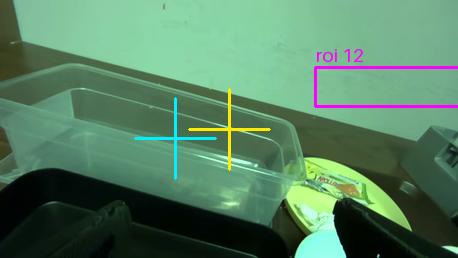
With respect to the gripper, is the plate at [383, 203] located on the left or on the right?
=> right
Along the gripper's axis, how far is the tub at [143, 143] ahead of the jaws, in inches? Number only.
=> 4.8
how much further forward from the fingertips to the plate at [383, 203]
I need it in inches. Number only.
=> 8.0
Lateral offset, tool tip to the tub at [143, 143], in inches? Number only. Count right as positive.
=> -3.3
